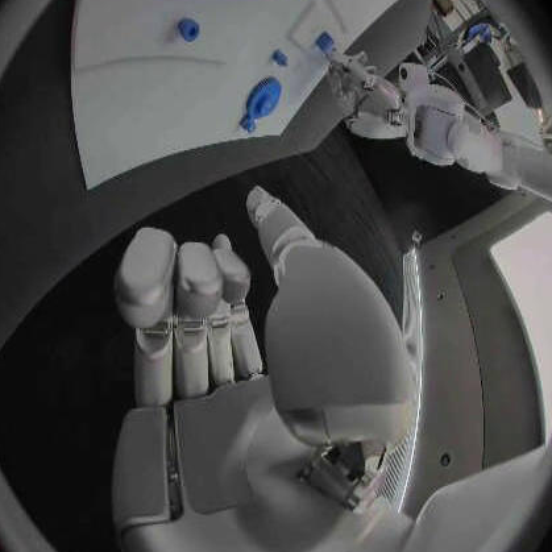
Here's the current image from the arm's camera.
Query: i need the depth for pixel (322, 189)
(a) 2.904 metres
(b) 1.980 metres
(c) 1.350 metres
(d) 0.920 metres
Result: c
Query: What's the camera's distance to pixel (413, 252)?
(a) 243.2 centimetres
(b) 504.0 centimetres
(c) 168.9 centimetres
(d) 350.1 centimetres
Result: a
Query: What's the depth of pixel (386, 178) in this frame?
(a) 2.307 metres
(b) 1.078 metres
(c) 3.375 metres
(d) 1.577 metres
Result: a
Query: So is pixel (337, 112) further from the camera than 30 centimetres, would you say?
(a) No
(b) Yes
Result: b
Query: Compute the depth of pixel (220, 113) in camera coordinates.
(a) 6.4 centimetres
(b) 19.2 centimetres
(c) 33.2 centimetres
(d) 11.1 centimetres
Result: b
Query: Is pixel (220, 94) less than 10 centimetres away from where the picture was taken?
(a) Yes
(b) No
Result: b
